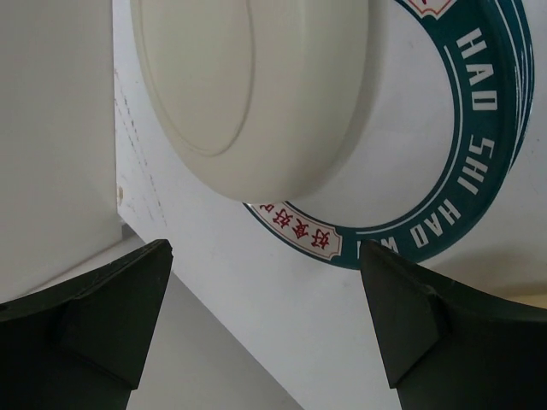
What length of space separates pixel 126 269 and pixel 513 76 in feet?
0.522

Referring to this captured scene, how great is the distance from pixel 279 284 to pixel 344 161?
0.163 meters

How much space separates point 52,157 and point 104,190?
107 millimetres

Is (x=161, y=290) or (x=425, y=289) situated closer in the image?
(x=425, y=289)

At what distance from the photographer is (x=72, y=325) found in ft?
0.258

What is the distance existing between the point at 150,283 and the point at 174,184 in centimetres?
23.9

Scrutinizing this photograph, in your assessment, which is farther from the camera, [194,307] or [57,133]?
[194,307]

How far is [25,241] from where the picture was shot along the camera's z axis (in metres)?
0.413

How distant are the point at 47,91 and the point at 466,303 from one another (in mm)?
356

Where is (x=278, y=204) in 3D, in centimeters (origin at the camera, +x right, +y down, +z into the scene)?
(0.2, -0.4, 24.9)

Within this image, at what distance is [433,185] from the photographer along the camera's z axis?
17.2 cm

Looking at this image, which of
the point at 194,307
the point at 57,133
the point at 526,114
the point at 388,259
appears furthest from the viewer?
the point at 194,307

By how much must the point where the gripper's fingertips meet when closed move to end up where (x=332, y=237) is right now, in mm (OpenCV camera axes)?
(44, 3, 78)

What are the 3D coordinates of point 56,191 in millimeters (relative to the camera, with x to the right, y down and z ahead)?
(-259, -21, 392)

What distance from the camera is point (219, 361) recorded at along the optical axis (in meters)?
0.521

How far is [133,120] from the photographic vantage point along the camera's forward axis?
340mm

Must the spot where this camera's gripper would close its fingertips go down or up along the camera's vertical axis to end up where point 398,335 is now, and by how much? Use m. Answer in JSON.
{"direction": "down", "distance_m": 0.022}

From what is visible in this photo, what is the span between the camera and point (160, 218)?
1.366ft

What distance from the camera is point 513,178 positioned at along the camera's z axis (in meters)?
0.152

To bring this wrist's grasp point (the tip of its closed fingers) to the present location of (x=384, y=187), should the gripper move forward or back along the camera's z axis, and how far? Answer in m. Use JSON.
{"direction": "forward", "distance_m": 0.041}

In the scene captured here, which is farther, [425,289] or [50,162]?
[50,162]

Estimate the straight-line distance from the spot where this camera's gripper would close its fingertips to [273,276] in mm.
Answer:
176

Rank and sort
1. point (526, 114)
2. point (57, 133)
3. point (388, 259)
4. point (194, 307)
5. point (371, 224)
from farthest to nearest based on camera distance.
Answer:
point (194, 307), point (57, 133), point (371, 224), point (526, 114), point (388, 259)

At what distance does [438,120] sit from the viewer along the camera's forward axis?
156 mm

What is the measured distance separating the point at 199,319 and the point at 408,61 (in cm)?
50.7

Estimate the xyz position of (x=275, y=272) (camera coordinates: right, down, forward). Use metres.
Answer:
(0.000, 0.059, 0.314)

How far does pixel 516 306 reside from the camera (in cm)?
7.3
